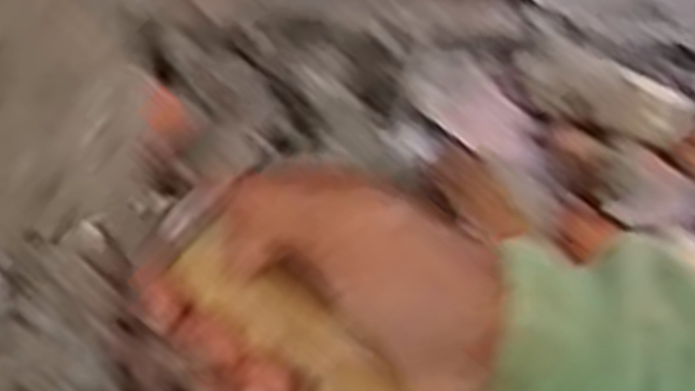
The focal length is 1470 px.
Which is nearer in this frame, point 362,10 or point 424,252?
point 424,252

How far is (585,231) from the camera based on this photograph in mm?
1671

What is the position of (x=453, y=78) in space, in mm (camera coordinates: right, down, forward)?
(124, -138, 1752)

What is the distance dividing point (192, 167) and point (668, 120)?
1.802ft

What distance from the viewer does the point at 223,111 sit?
174.5 cm

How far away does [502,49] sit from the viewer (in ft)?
5.709

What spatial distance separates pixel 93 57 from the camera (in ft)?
1.656

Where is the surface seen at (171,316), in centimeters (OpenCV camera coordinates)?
(-5.5, 3.8, 45.4)

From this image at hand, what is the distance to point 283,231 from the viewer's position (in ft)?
1.371

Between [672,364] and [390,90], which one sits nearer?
[672,364]

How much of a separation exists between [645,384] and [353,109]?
1318mm

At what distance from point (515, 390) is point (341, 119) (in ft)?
4.289

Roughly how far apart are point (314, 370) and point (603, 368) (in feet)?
0.280

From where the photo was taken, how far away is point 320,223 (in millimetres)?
414

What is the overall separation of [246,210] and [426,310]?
2.30 inches

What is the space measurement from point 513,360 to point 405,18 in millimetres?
1357

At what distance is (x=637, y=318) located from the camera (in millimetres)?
418

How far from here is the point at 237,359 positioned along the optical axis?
1.466 ft

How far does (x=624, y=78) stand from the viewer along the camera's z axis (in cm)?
173.1

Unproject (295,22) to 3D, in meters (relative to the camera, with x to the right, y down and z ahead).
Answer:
(-0.063, -0.208, 1.764)
